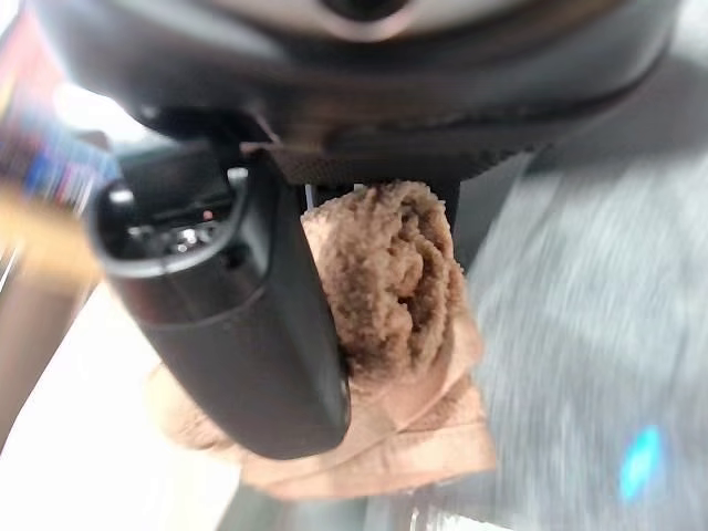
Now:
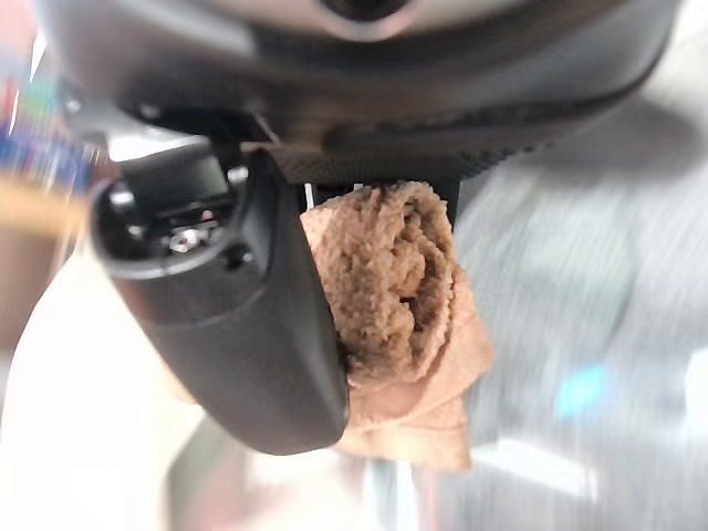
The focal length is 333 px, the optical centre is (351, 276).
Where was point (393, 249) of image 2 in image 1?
moved
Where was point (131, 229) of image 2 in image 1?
on the gripper
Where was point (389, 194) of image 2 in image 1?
moved
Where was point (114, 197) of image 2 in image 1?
on the gripper
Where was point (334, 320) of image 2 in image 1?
moved
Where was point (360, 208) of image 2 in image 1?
moved
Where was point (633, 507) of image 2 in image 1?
out of view
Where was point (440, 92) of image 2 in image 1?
on the gripper
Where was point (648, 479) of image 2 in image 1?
out of view
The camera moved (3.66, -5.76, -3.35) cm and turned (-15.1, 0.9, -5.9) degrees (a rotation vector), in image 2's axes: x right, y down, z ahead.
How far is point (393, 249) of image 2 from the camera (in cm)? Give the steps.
Match in image 1: it moved, so can't triangulate
Depth ≈ 7.8 cm
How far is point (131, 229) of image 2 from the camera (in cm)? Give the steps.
Match in image 1: it moves with the camera, so can't triangulate
Depth ≈ 5.7 cm
